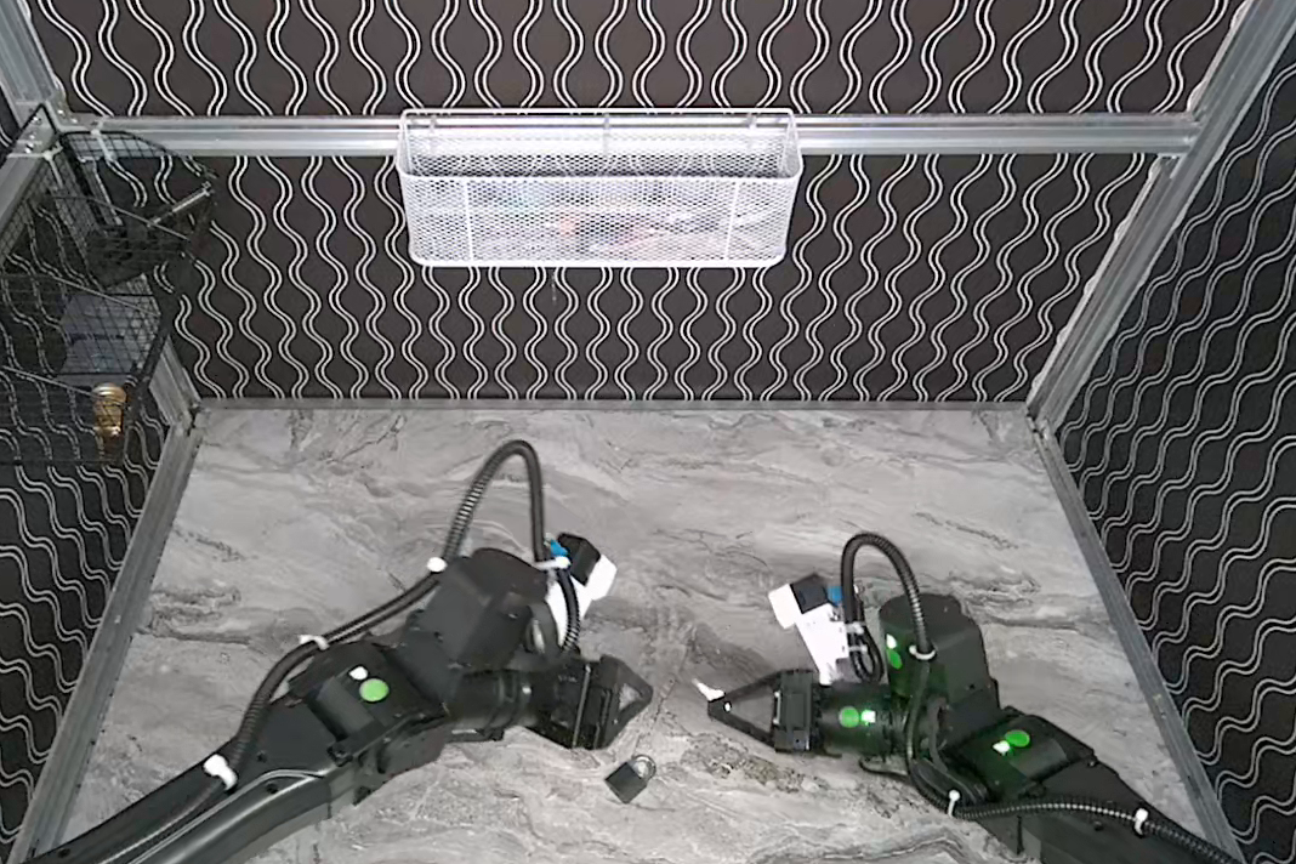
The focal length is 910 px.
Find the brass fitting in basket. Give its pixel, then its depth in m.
(108, 397), 0.826 m
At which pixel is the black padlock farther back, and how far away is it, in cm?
(627, 780), 89.5 cm
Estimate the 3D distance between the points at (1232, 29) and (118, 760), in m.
1.312
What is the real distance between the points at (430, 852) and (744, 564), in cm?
47.1
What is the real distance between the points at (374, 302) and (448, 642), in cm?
69.3
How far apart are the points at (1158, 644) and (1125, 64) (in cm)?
62.5
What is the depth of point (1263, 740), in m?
0.864
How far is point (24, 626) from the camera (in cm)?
91.2
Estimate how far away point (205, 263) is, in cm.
109.6
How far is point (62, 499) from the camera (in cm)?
98.3
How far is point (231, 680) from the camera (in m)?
0.970
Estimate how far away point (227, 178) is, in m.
1.011
